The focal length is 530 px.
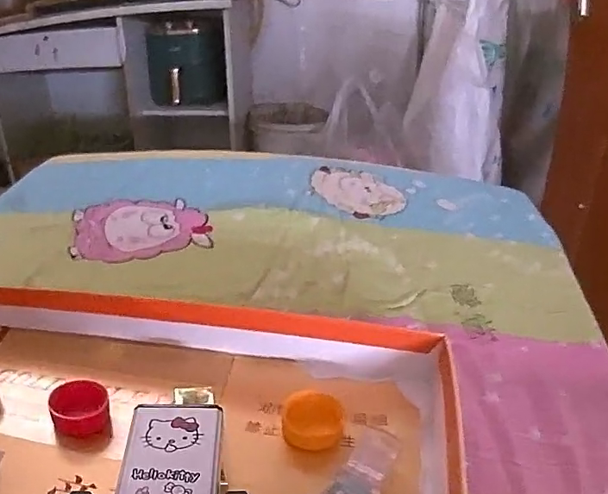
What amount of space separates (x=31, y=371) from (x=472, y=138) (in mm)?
1249

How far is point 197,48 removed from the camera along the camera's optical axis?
159.4 centimetres

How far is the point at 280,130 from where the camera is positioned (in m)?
1.745

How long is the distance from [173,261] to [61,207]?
0.155 metres

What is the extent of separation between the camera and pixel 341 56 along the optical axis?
1905 mm

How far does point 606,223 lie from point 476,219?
0.422 metres

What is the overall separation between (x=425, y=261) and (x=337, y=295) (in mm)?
88

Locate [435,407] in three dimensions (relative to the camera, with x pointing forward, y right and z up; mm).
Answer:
(249, 67, -74)

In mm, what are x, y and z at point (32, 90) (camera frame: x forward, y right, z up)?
(1761, -959, 634)

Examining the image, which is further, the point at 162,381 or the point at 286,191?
the point at 286,191

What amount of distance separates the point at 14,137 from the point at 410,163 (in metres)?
1.360

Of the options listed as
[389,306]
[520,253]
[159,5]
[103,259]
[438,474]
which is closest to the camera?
[438,474]

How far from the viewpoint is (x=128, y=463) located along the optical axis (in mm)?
114

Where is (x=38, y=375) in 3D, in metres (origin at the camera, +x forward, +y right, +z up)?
(0.259, -0.144, -0.068)

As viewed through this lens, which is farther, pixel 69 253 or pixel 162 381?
pixel 69 253

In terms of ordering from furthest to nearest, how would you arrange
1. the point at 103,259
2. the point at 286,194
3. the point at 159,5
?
1. the point at 159,5
2. the point at 286,194
3. the point at 103,259

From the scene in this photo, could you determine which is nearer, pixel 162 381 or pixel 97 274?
pixel 162 381

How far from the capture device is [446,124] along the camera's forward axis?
132.9 centimetres

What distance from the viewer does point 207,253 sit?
1.263 ft

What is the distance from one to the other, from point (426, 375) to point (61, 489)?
7.37 inches

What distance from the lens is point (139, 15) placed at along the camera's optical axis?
1506 millimetres

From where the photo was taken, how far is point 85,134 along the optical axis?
1800 mm

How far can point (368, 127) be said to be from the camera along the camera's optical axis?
125.9cm
